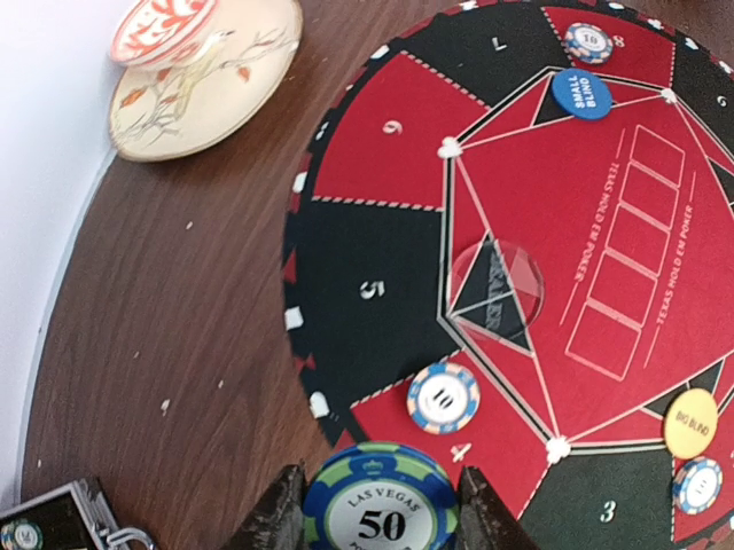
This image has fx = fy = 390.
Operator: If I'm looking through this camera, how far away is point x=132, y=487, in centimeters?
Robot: 24.6 centimeters
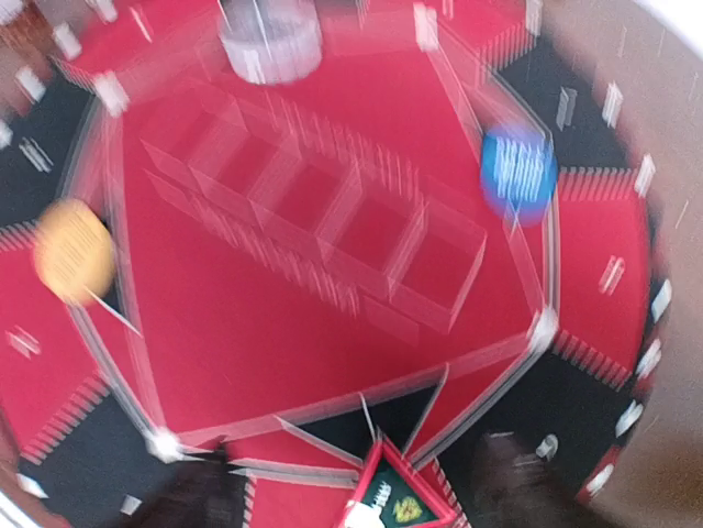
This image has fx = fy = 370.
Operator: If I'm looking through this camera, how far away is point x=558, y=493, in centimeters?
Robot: 6.4 centimeters
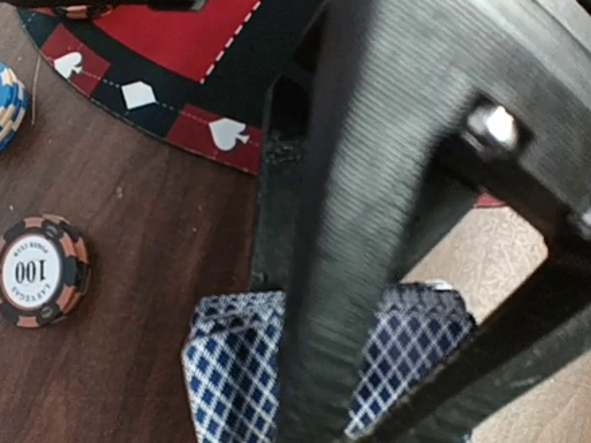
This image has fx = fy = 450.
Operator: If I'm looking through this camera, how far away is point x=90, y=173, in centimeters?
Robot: 16.6 centimeters
